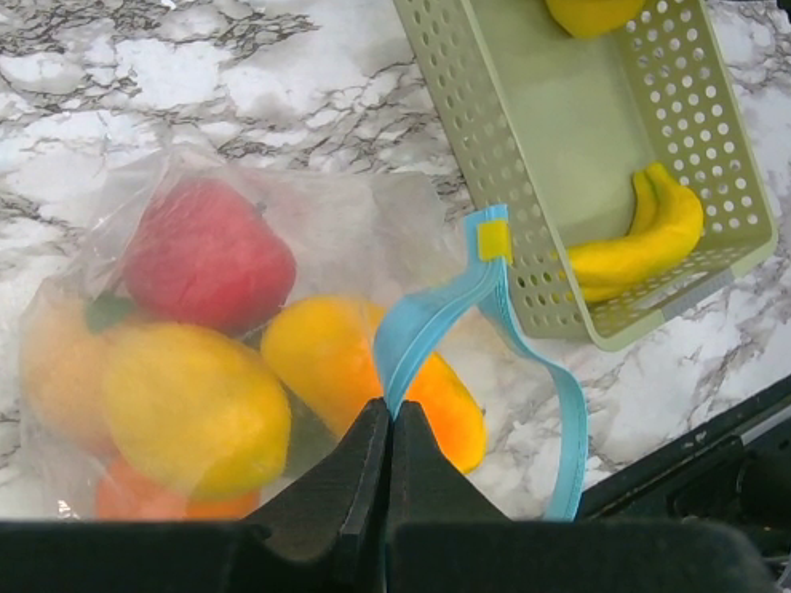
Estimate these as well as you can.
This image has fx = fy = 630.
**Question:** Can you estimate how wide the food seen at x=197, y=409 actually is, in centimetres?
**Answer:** About 7.7 cm

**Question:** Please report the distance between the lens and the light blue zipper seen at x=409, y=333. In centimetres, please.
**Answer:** About 13.8 cm

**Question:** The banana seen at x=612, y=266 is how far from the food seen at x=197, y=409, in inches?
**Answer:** About 11.7 in

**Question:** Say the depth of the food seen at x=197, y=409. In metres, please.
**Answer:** About 0.246 m

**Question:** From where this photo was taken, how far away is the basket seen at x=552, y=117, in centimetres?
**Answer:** About 49.1 cm

